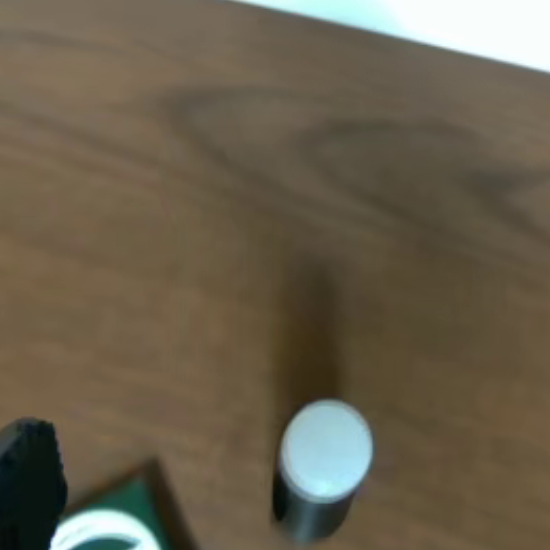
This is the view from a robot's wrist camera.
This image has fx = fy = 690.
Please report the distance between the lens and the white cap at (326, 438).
About 22.9 cm.
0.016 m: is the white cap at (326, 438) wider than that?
Yes.
